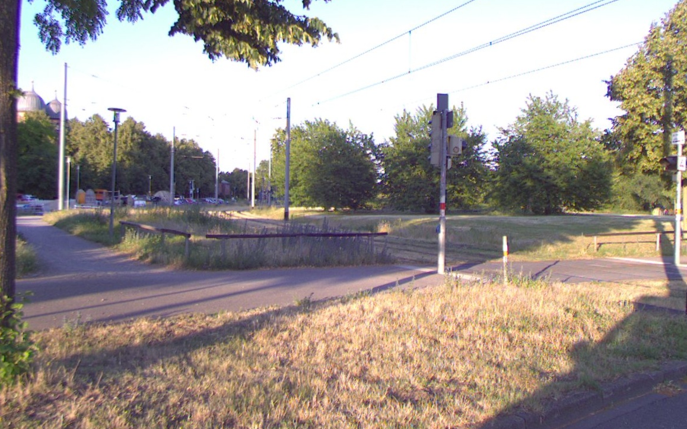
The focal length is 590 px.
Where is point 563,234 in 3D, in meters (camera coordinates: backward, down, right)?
(-23.92, 0.79, 8.93)

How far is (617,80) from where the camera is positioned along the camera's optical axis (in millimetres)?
22378

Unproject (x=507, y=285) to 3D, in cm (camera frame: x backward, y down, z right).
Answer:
(-972, 113, 270)

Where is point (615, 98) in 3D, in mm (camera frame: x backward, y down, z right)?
(-22596, -4309, 10431)

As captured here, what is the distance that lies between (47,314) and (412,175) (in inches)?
1746

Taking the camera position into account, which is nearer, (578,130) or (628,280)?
(628,280)

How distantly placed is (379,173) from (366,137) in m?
3.59

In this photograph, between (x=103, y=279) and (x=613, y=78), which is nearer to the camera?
(x=103, y=279)

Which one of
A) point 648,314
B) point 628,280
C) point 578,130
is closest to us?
point 648,314

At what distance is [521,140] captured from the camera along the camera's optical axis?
155ft

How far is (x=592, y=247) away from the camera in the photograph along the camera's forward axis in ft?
61.7

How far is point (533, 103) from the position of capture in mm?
49547

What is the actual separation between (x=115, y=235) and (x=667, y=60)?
774 inches

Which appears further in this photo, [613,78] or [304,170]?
[304,170]

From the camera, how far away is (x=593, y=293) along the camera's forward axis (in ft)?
32.2

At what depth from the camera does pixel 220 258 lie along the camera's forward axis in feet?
41.3

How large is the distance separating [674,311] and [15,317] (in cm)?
841

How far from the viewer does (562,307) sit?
7606 millimetres

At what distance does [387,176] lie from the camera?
5208 centimetres

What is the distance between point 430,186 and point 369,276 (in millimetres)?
37843

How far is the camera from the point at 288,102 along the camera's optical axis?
4333cm

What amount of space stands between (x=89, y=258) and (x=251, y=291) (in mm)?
5806

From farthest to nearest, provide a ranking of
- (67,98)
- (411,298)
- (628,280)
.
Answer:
(67,98)
(628,280)
(411,298)
